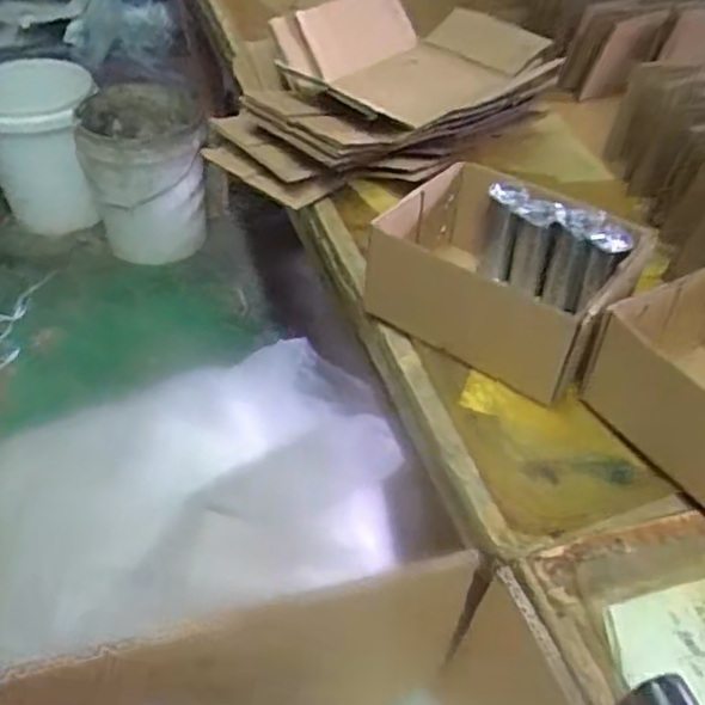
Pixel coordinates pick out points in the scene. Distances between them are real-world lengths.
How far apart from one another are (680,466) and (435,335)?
8.70 inches

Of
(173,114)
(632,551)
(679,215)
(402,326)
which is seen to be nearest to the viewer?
(632,551)

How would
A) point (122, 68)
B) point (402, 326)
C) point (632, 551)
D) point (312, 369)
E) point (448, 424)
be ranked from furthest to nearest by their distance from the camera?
point (122, 68) → point (312, 369) → point (402, 326) → point (448, 424) → point (632, 551)

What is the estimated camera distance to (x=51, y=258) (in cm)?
197.4

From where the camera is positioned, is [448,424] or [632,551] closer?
[632,551]

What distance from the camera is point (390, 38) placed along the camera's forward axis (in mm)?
1003

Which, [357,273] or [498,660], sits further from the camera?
[357,273]

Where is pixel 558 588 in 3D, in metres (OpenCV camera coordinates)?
(0.133, 0.153, 0.480)

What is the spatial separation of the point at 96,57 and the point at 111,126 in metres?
0.412

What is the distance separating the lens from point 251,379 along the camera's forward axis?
1.578 m

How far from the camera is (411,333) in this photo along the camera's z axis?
662mm

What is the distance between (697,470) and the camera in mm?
522

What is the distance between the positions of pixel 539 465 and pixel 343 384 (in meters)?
1.007

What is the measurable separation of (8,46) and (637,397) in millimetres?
2180

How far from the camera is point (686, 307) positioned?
0.610 m

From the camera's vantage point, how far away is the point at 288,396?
1.548 m

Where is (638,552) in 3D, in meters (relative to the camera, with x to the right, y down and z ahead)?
(0.194, 0.136, 0.504)

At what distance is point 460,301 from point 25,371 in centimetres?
154.4

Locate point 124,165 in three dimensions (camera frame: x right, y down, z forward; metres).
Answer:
(-0.578, -0.475, 1.889)

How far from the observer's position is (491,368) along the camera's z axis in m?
0.625

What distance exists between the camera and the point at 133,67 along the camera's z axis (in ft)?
7.285

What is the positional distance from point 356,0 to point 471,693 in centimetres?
82.3

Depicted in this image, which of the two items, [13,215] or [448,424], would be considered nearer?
[448,424]
